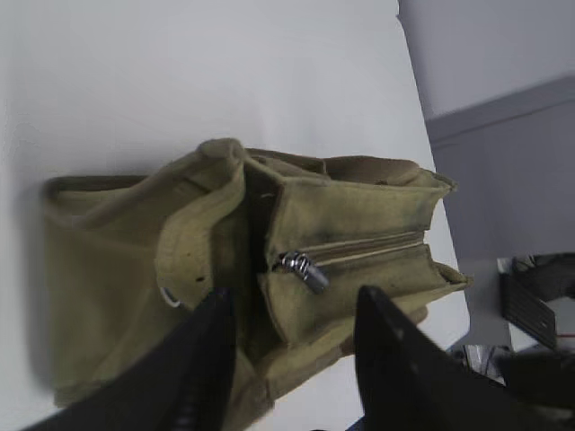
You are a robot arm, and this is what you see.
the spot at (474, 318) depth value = 1.78 m.
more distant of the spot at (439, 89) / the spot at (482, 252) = The spot at (482, 252).
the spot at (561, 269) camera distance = 1.83 m.
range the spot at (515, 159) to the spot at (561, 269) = 0.69 m.
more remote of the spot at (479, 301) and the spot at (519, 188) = The spot at (479, 301).
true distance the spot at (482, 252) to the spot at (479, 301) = 0.23 m.
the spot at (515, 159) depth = 1.44 m.
